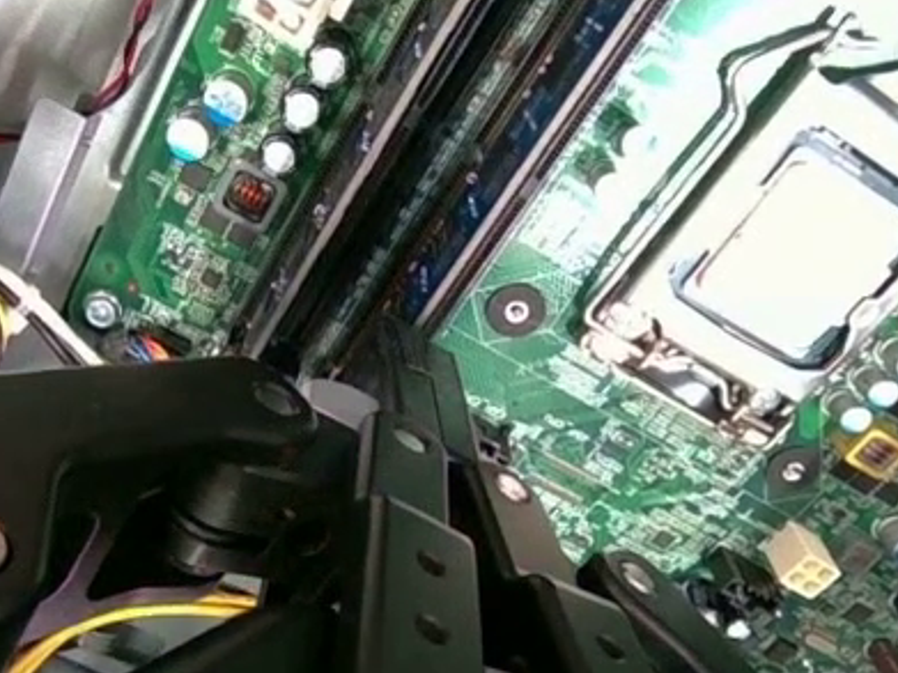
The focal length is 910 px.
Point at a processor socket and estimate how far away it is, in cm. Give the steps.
Position in the image: (818, 200)
Edge pixels: (691, 410), (896, 75)
Size in pixels = √((896 − 691)² + (410 − 75)²) = 393 px
Actual size ≈ 7.2 cm
Distance = focal length × actual size / size in pixels = 910 × 7.2 / 393 = 16.7 cm
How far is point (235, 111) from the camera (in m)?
0.16
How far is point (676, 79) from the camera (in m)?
0.16
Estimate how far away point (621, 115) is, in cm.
16.6
